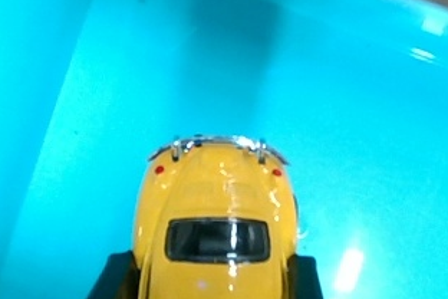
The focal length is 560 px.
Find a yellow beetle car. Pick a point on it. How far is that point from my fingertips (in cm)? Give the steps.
Where the fingertips would meet: pixel (215, 288), depth: about 16.4 cm
Yellow beetle car: pixel (214, 227), depth: about 13.9 cm
Ahead = object depth - fingertip depth = 13.9 - 16.4 = -2.5 cm
Right of the fingertips: about 0.2 cm
Down from the fingertips: about -2.4 cm
Straight-line distance = sqrt(ahead^2 + right^2 + down^2) = sqrt((-2.5)^2 + 0.2^2 + (-2.4)^2) = 3.5 cm
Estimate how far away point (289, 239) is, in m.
0.150
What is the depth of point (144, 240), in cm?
14.5
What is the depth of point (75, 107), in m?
0.305
